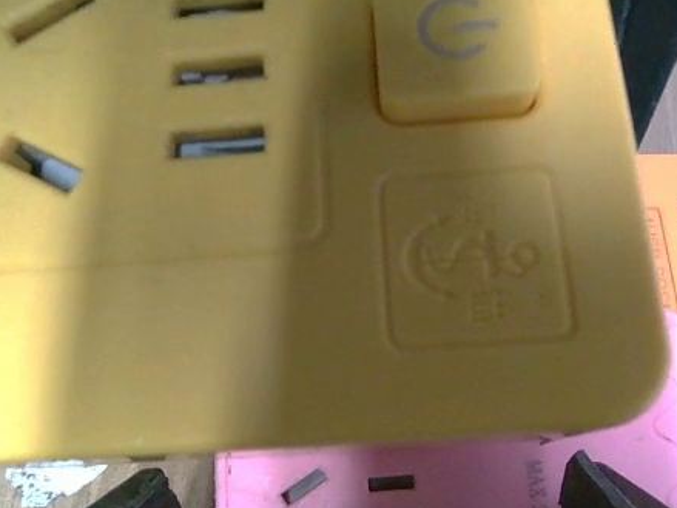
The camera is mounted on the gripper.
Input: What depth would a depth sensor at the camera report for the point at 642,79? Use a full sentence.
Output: The distance between the lens and the point at 642,79 is 55 millimeters.
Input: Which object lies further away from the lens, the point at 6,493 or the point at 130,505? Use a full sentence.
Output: As for the point at 6,493 and the point at 130,505, the farther away is the point at 6,493.
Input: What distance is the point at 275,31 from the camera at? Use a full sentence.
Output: The point at 275,31 is at a depth of 49 millimeters.
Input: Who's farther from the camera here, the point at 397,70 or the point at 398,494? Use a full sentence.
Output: Measured from the camera, the farther of the point at 397,70 and the point at 398,494 is the point at 398,494.
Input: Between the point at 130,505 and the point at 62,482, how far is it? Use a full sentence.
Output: The distance from the point at 62,482 to the point at 130,505 is 46 millimeters.
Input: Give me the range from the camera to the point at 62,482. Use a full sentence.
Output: Measured from the camera, the point at 62,482 is 113 millimeters away.
